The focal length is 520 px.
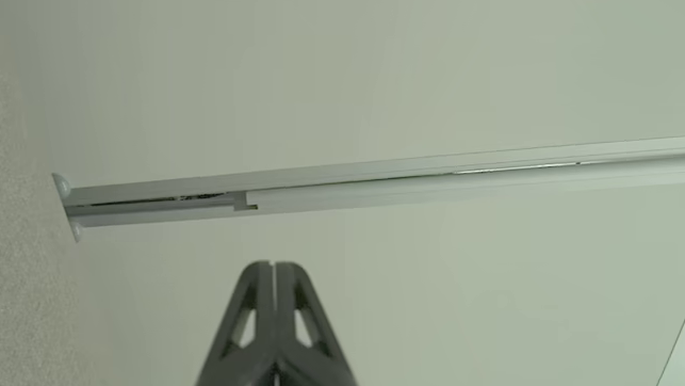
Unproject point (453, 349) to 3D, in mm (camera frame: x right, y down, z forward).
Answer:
(203, 289, 966)

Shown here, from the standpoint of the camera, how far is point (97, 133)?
673 mm

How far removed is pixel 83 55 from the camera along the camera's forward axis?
0.626m

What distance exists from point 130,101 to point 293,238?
0.306 metres

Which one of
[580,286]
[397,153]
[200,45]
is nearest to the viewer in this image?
[200,45]

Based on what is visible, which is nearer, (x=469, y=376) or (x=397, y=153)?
(x=397, y=153)

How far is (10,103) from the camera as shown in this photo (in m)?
0.334

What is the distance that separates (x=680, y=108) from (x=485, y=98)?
11.89 inches

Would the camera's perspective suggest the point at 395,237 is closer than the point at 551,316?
Yes

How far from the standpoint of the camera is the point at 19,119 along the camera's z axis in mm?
347

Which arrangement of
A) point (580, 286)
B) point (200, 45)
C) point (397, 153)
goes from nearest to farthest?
point (200, 45)
point (397, 153)
point (580, 286)

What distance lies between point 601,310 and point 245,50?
776 mm

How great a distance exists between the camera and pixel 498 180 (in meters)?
0.813

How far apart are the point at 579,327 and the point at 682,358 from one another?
0.238 m

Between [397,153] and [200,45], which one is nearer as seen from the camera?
[200,45]

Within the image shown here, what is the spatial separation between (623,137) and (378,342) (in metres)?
0.505

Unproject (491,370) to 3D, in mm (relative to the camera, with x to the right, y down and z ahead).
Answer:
(285, 341, 1007)

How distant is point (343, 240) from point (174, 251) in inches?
10.26

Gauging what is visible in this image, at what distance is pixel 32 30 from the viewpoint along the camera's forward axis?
0.601 meters

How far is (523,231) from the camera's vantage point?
871 mm

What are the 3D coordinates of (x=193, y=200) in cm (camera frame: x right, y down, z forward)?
(-21.7, 1.2, 74.9)

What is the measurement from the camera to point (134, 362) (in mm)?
852

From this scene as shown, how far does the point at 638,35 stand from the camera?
0.755 metres
